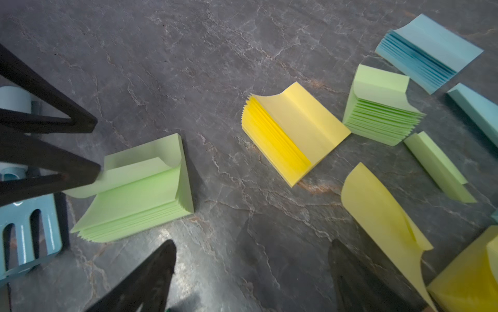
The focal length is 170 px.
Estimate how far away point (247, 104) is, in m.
0.155
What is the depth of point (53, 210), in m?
0.162
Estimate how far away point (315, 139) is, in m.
0.165
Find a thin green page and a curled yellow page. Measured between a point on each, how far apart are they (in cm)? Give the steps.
Thin green page: pixel (433, 159), depth: about 16.3 cm
Curled yellow page: pixel (369, 202), depth: about 15.1 cm
Difference in the image plane: about 7.6 cm
Depth difference = 16.3 - 15.1 = 1.2 cm
Distance = sqrt(difference in the image plane^2 + depth difference^2) = sqrt(7.6^2 + 1.2^2) = 7.7 cm
